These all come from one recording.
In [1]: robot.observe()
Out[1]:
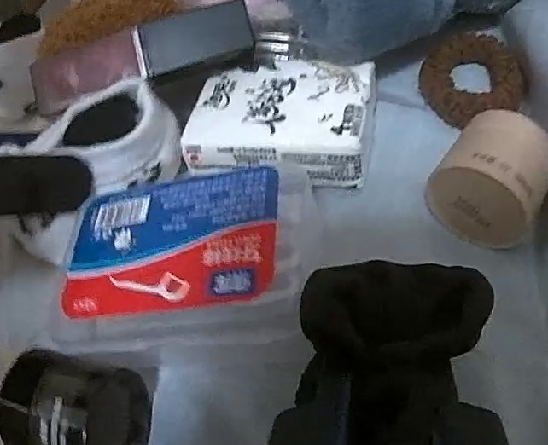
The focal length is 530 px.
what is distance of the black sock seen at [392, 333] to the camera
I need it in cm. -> 10.9 centimetres
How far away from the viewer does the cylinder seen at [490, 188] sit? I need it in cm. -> 13.4 centimetres
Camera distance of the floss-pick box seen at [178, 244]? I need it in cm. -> 13.3 centimetres
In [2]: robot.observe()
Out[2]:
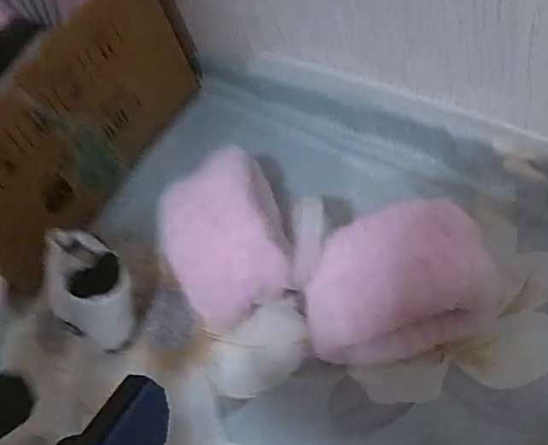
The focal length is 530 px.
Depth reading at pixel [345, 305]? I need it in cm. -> 20.1 centimetres
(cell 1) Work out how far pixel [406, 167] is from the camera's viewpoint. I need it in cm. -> 17.1 centimetres
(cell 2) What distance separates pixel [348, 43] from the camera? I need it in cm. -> 22.2 centimetres
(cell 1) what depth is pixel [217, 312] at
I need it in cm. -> 12.1 centimetres
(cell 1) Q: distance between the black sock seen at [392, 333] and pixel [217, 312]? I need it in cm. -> 4.1 centimetres
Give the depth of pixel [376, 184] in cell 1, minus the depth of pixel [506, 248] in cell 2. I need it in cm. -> -3.0 centimetres
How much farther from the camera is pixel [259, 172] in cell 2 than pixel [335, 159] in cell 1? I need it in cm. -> 8.4 centimetres
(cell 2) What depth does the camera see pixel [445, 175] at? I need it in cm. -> 22.7 centimetres
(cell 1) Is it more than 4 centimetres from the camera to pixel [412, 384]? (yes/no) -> Yes
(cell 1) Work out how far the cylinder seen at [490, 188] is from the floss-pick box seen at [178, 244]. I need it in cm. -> 8.5 centimetres
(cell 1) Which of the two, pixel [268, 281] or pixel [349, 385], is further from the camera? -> Pixel [268, 281]
